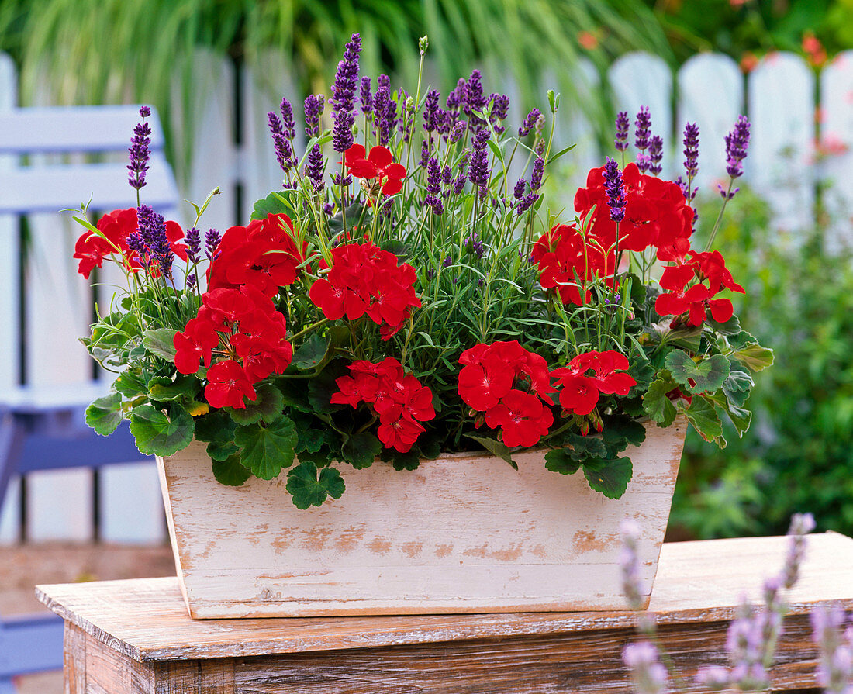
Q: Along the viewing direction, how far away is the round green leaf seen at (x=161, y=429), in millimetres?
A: Around 1298 millimetres
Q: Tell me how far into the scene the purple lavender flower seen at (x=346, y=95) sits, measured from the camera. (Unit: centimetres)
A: Around 132.7 centimetres
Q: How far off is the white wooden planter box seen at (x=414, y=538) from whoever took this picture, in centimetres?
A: Around 138.2 centimetres
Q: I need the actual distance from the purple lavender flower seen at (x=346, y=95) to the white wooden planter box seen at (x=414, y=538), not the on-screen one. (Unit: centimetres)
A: Around 44.6 centimetres
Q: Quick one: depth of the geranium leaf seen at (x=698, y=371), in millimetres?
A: Around 1320 millimetres
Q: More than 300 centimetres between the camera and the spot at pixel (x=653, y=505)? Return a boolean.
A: False
